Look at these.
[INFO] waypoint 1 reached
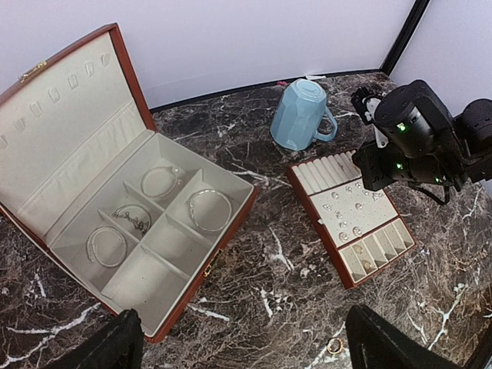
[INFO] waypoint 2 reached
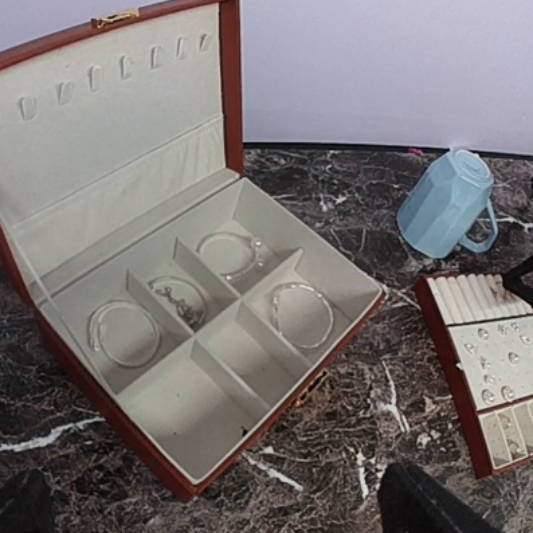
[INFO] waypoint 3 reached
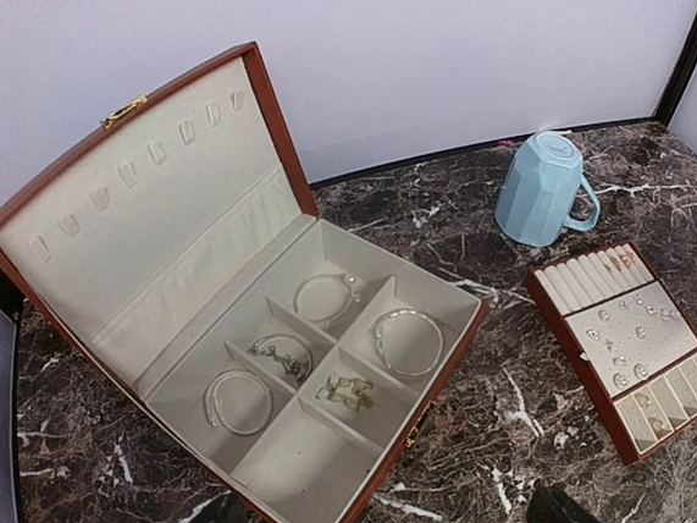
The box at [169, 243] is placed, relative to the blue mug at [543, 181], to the left in this shot.
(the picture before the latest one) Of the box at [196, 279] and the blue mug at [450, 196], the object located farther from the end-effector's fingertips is the blue mug.
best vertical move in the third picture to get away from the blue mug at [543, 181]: down
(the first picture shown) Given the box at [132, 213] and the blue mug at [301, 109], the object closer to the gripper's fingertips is the box.
